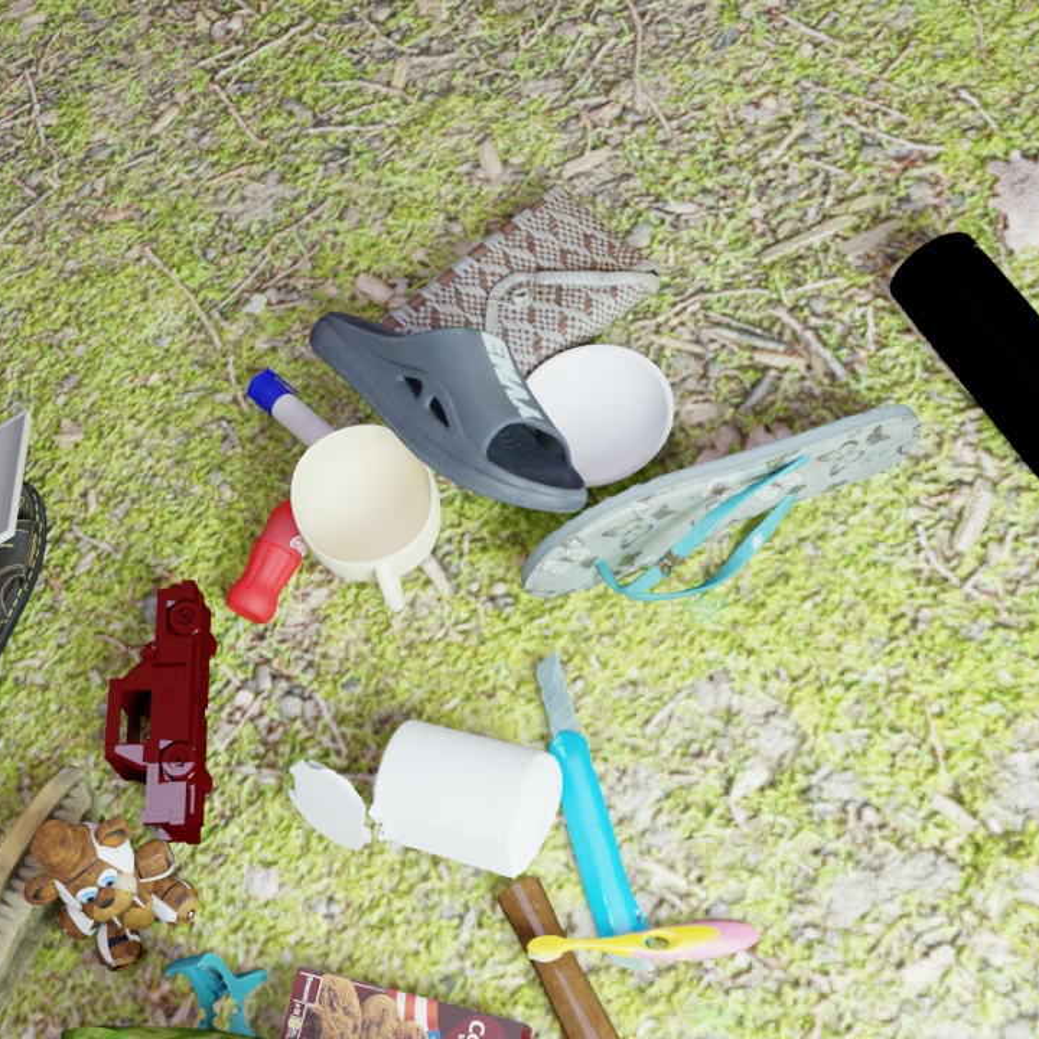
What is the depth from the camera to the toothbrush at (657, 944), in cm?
76.2
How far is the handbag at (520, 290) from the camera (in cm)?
97.9
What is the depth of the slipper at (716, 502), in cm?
83.2
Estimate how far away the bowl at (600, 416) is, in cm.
91.7
